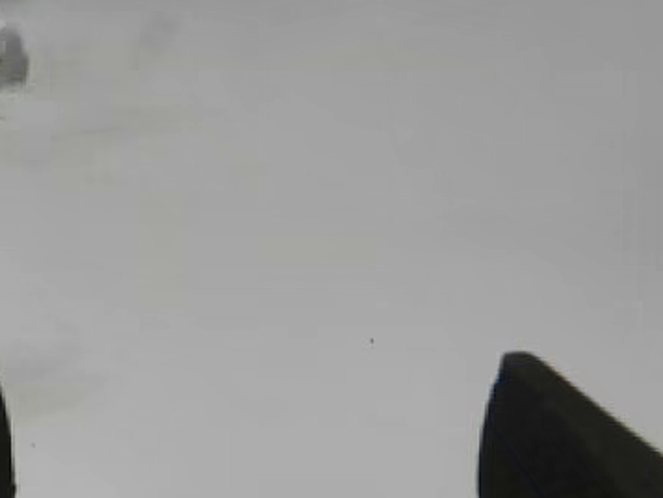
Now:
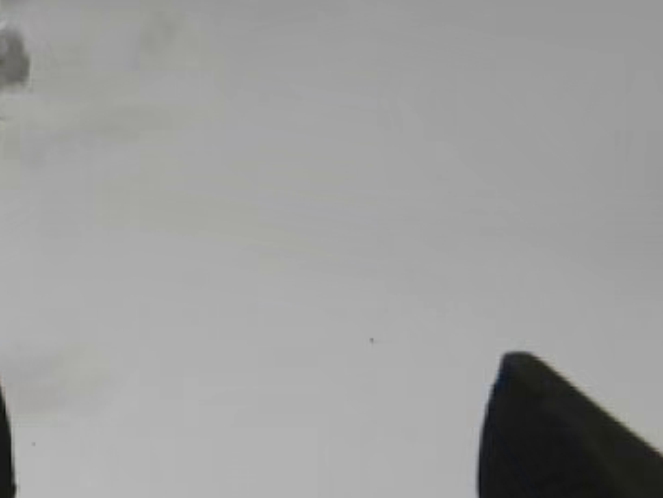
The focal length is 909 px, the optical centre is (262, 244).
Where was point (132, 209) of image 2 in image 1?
[131, 209]
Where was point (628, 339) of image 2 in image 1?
[627, 339]
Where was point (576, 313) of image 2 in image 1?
[575, 313]
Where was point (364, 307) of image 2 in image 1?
[364, 308]
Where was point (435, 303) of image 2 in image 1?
[434, 304]
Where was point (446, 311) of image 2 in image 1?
[445, 311]
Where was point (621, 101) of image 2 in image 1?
[620, 101]
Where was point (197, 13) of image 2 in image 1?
[196, 13]
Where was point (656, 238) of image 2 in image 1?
[655, 239]
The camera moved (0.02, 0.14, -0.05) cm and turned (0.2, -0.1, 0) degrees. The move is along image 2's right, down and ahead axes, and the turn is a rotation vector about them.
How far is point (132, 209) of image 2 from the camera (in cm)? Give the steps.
Same point in image 1: (131, 209)
Lens distortion: small
With the camera's turn undone = (131, 209) rotated by (-0.2, 0.1, 0) degrees = (133, 212)
Disparity in y = 212 - 209 = 3 px, too small to triangulate
Depth by eye ≈ 44.3 cm
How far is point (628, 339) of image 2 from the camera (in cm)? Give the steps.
Same point in image 1: (627, 339)
Lens distortion: small
With the camera's turn undone = (627, 339) rotated by (-0.2, 0.1, 0) degrees = (629, 342)
Disparity in y = 342 - 339 = 3 px, too small to triangulate
Depth by eye ≈ 40.2 cm
